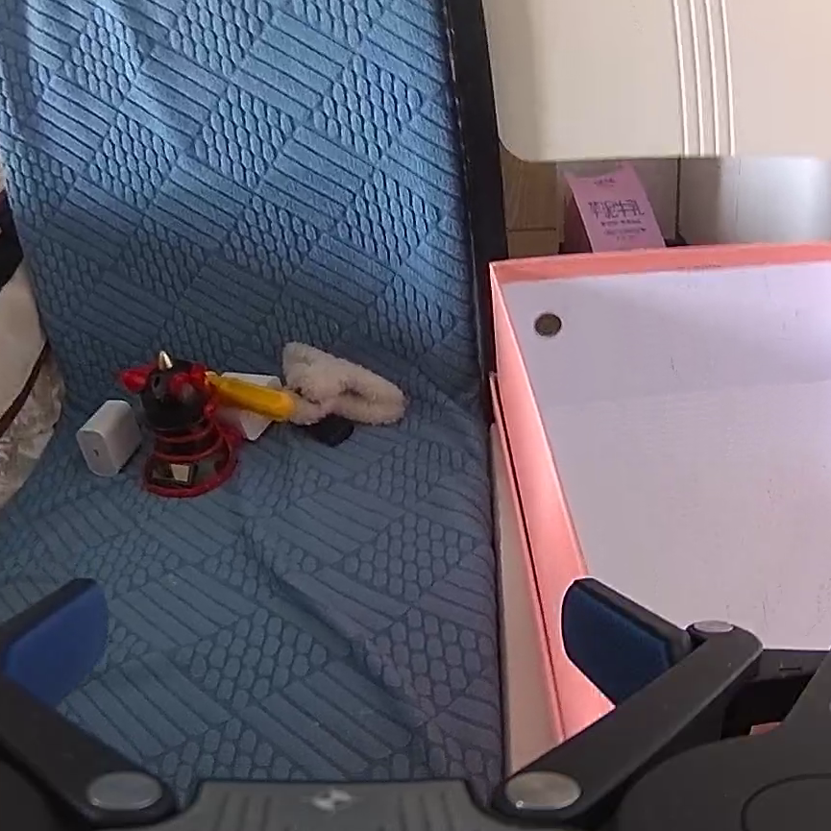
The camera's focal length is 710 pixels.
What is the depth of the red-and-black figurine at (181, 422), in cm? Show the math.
Real size ≈ 10.3 cm
Edge pixels: (167, 352), (197, 495)
Apparent size = sqrt((197 - 167)^2 + (495 - 352)^2) = 146 px
Distance = focal length * real size / apparent size = 710 * 10.3 / 146 = 50.1 cm
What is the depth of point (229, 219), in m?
0.486
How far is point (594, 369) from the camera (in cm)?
45.9
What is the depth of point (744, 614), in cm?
33.6
